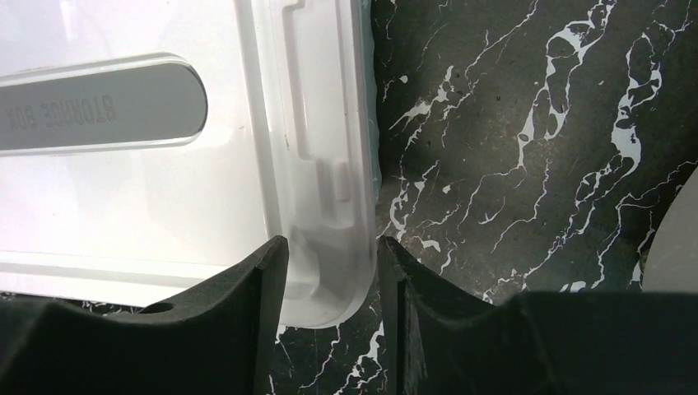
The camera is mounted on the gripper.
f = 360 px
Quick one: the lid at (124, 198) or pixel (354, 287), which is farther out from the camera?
lid at (124, 198)

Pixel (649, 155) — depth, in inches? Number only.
9.3

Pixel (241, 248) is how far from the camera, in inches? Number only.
6.6

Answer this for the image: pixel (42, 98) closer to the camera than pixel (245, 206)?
no

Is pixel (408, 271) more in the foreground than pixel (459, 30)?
yes

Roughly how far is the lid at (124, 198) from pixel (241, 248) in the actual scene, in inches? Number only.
2.9

